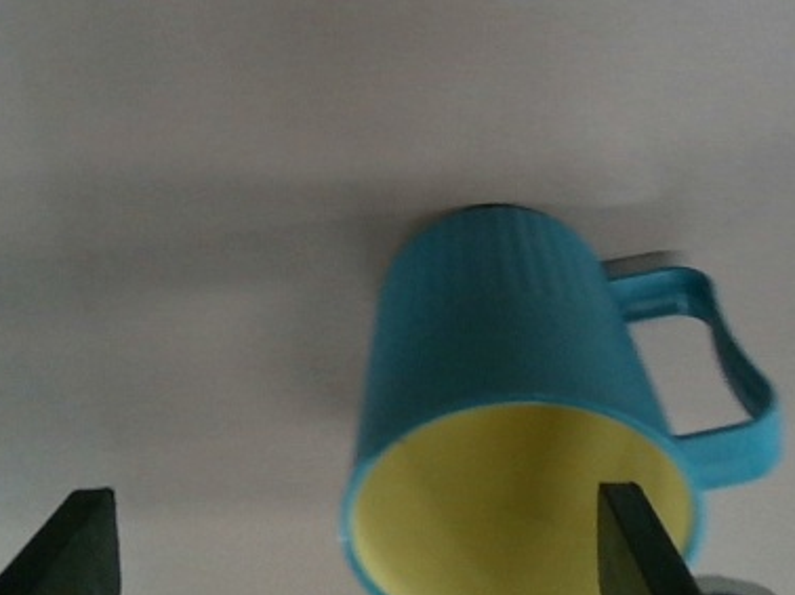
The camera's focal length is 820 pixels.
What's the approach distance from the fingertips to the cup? 0.8cm.
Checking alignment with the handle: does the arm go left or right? Right.
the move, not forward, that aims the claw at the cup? Right by 3.2cm, up by 1.8cm.
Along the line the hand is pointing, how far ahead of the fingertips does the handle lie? 2.7cm.
